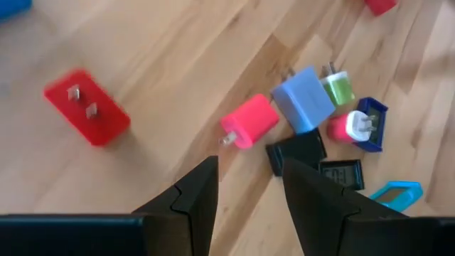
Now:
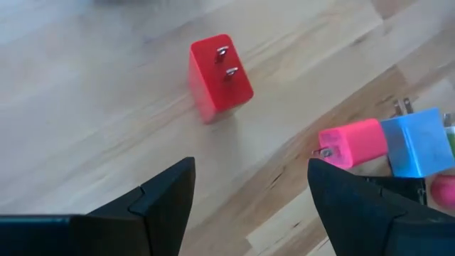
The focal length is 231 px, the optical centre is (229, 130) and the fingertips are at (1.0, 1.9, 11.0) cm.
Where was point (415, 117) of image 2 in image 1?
[296, 80]
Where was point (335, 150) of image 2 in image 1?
[236, 133]
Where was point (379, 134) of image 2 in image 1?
[267, 107]
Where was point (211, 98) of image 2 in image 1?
[86, 138]
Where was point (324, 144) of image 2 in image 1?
[227, 129]
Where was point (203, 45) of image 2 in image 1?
[57, 87]
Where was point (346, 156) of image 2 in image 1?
[245, 137]
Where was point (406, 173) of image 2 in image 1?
[302, 128]
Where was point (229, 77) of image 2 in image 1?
[95, 114]
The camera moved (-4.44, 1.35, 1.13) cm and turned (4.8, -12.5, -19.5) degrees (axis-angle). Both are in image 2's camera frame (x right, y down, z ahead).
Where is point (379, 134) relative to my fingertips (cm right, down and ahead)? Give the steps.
Same point in image 1: (267, 107)
Lens distortion: small
With the camera's turn undone = (267, 107) rotated by (-4.8, 12.5, 19.5) degrees = (323, 149)
Disparity in x = 323 - 379 = -56 px
Pixels from centre = 323 - 229 = 94 px
Depth = (focal length * move right - pixels from centre * move ahead) / disparity = (231 * (-4.44) - 94 * 1.13) / (-56) = (-1025.64 - 106.22) / (-56) = -1131.86 / (-56) = 20.2 cm
Right of the camera: about 13.4 cm
Down from the camera: about 0.4 cm
Offset = (right, down, depth) - fingertips = (13.4, 0.4, 20.2) - (1.0, 1.9, 11.0) = (12.4, -1.5, 9.2) cm
Between the fingers? no
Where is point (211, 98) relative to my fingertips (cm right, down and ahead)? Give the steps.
Same point in image 1: (86, 138)
Lens distortion: small
With the camera's turn undone = (86, 138) rotated by (-4.8, 12.5, 19.5) degrees = (149, 120)
Disparity in x = 149 - 211 = -62 px
Pixels from centre = 149 - 229 = -80 px
Depth = (focal length * move right - pixels from centre * move ahead) / disparity = (231 * (-4.44) - (-80) * 1.13) / (-62) = (-1025.64 - (-90.4)) / (-62) = -935.24 / (-62) = 15.1 cm
Right of the camera = (x - centre x) * depth / focal length = (211 - 229) * 15.1 / 231 = -1.2 cm
Down from the camera = (y - centre y) * depth / focal length = (98 - 130) * 15.1 / 231 = -2.1 cm
Offset = (right, down, depth) - fingertips = (-1.2, -2.1, 15.1) - (1.0, 1.9, 11.0) = (-2.2, -4.0, 4.1) cm
Between the fingers? no
